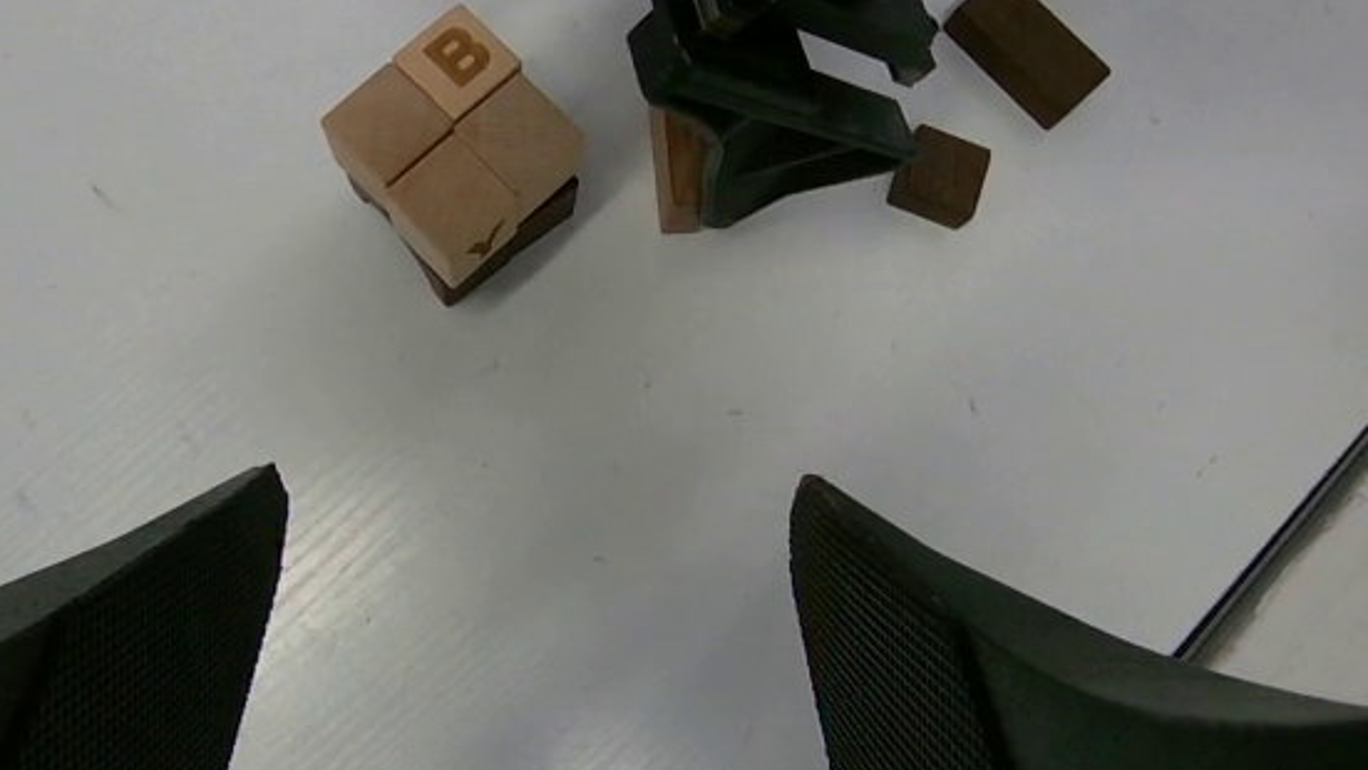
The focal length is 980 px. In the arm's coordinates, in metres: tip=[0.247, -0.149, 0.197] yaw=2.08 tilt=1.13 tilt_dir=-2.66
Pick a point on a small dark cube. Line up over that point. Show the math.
Small dark cube: pixel (1024, 45)
Where the gripper would land: (526, 561)
Error right in the image ≈ 0.189 m
Error up in the image ≈ 0.198 m
Image right, in the arm's axes = (cos(yaw), sin(yaw)) = (cos(2.08), sin(2.08)) = (-0.487, 0.873)
Image up, in the arm's axes = (-sin(yaw), cos(yaw)) = (-0.873, -0.487)
Move = error right × image right + error up × image up = 0.189 × (-0.487, 0.873) + 0.198 × (-0.873, -0.487) = (-0.265, 0.069) m
New position = tip + move = (0.247, -0.149) + (-0.265, 0.069) = (-0.018, -0.080) m
Length of the move = √((-0.265)² + 0.069²) = 0.274 m
Lined up before moving (within 0.02 m)? 0.274 ≥ 0.02, so no
